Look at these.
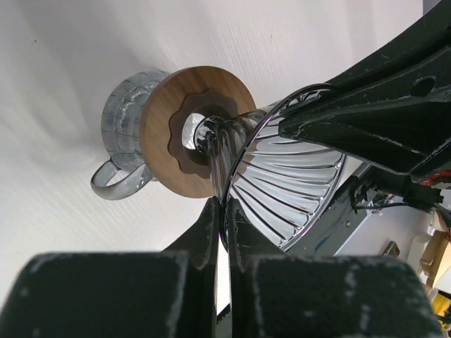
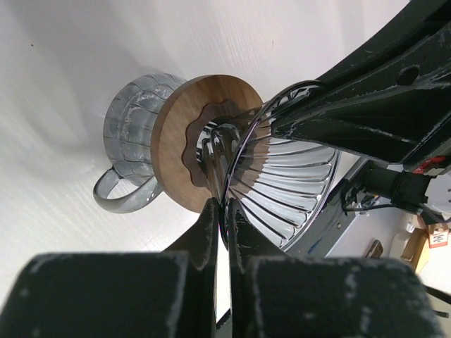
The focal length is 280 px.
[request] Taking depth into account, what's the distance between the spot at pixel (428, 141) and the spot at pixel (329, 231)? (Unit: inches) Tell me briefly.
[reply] Roughly 18 in in a straight line.
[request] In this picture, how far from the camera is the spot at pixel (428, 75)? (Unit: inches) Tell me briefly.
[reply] Around 4 in.
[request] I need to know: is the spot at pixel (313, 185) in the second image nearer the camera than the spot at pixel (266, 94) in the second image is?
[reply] yes
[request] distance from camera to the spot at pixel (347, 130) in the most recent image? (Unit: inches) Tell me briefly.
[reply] Roughly 6 in.
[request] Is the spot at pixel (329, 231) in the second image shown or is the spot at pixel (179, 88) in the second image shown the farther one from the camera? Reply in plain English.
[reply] The spot at pixel (329, 231) in the second image shown, I'd say.
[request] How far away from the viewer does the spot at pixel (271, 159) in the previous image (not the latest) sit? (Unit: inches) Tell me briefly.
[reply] Roughly 8 in.
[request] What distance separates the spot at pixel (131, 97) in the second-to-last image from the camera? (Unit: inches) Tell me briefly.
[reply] Roughly 10 in from the viewpoint.
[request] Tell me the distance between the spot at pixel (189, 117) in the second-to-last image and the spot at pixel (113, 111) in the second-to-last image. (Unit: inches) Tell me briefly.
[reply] Around 3 in, point to point.
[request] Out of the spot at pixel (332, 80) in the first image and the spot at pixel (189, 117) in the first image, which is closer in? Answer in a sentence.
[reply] That's the spot at pixel (332, 80) in the first image.
